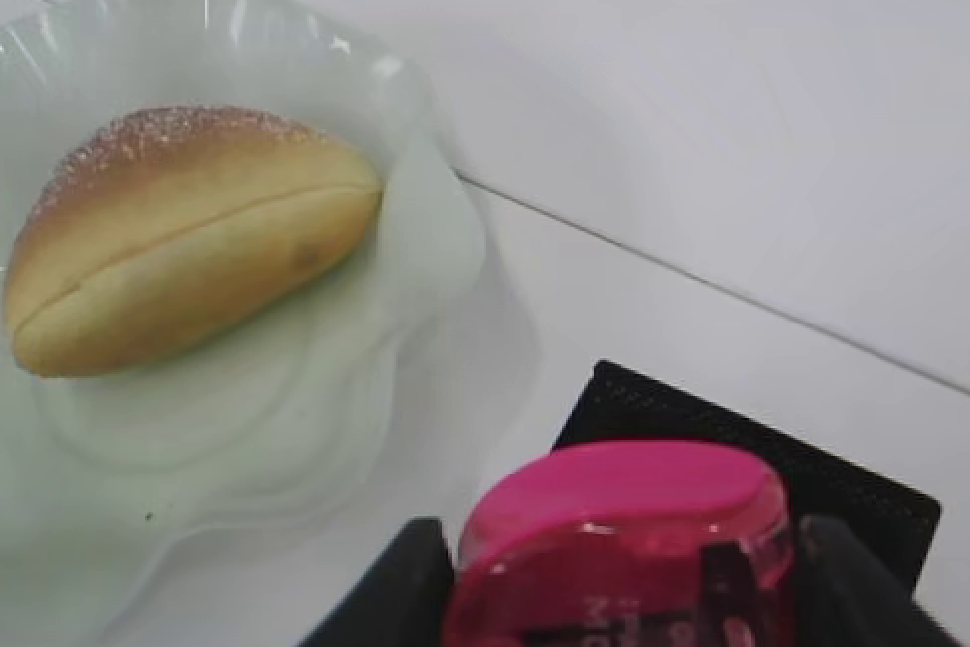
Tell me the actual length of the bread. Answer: Around 107 millimeters
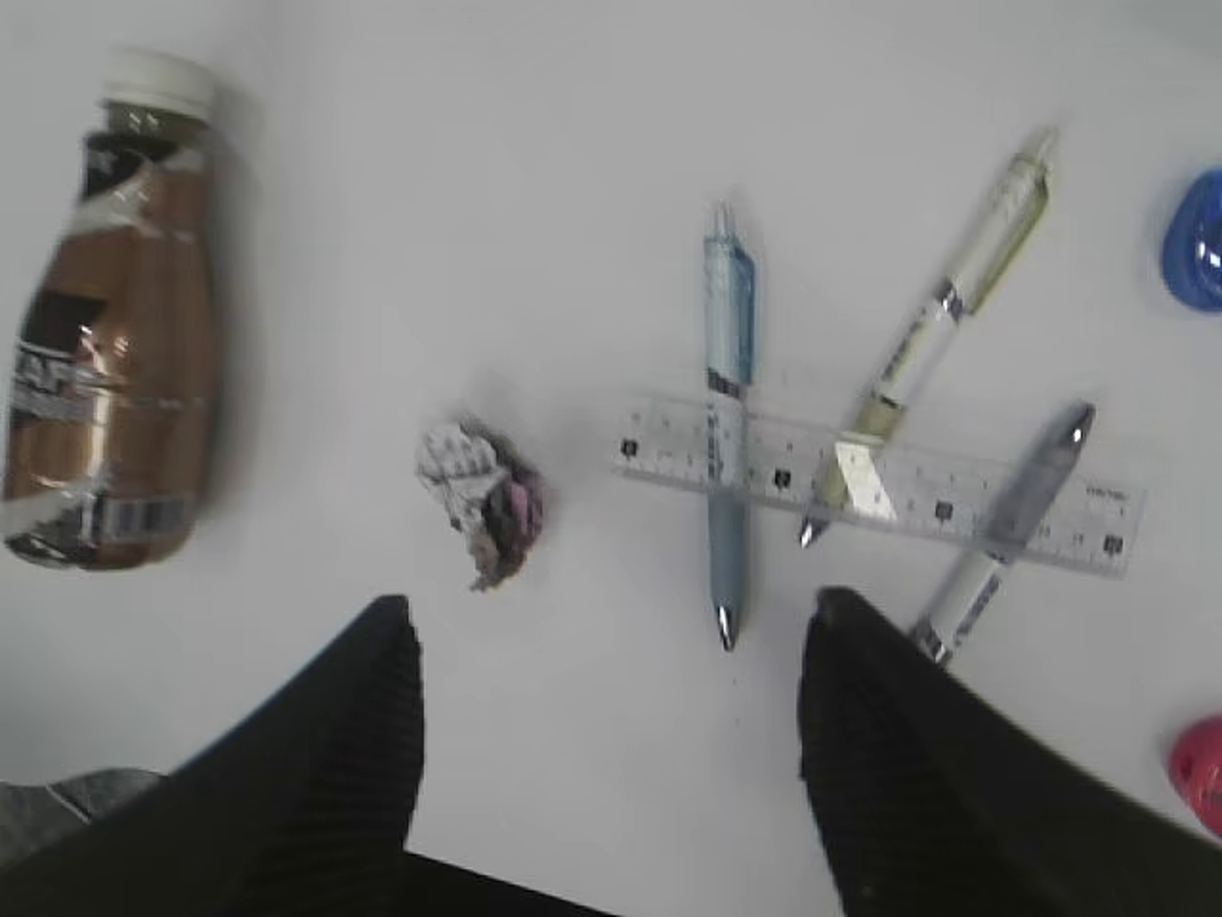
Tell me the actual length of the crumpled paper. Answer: Around 53 millimeters
